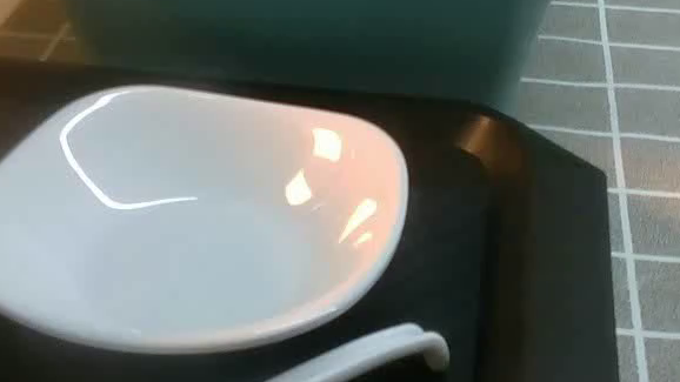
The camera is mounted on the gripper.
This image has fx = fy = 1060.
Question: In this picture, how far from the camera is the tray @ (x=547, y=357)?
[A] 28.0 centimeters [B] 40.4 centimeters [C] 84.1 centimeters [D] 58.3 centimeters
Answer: A

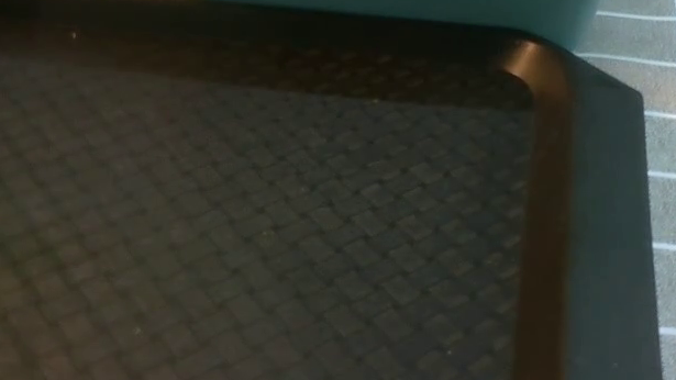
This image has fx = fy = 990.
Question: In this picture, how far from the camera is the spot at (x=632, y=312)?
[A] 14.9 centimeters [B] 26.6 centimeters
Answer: B

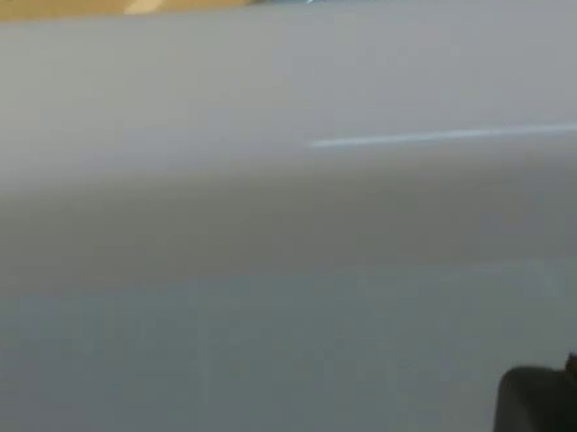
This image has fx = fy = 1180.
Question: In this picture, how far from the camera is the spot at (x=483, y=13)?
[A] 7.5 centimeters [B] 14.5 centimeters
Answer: B

